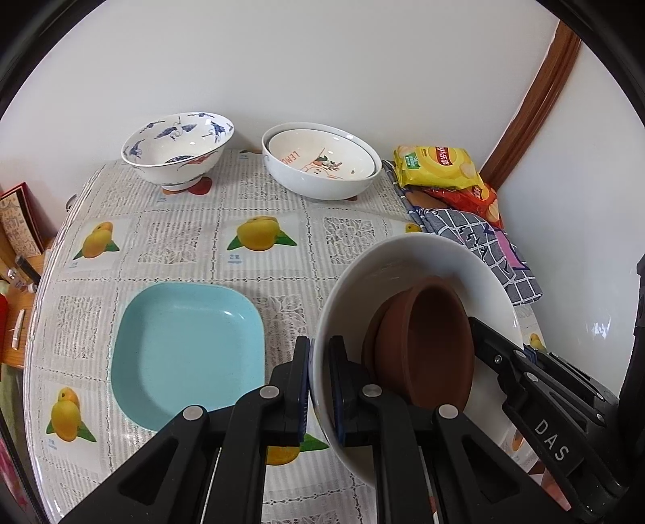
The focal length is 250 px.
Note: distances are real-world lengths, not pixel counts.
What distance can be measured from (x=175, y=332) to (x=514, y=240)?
784 mm

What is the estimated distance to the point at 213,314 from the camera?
0.235 meters

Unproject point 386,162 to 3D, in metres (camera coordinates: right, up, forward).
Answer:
(0.150, 0.259, 0.487)

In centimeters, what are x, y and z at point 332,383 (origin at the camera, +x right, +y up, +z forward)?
(0.5, -3.7, 8.4)

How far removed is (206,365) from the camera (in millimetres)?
209

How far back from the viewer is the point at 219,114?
1.166 ft

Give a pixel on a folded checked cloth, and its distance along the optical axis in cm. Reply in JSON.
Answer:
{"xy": [484, 250], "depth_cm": 38.4}

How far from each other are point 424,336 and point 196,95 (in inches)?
19.22

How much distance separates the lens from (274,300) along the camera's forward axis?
273 mm

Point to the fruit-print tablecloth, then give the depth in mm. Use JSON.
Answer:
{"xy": [257, 242], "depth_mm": 303}

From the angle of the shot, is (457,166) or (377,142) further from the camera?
(377,142)

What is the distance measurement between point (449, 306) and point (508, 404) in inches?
2.47

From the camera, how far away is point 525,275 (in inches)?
14.75

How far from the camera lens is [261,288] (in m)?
0.277

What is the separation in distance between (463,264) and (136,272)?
0.326 metres

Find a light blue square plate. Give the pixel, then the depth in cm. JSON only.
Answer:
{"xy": [185, 351], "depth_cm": 21.0}

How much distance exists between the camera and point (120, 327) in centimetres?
17.2

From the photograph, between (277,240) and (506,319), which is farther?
(277,240)

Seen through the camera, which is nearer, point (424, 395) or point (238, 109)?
point (424, 395)

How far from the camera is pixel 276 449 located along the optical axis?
19.1cm

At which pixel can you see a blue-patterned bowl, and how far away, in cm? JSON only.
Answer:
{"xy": [176, 148], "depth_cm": 34.2}
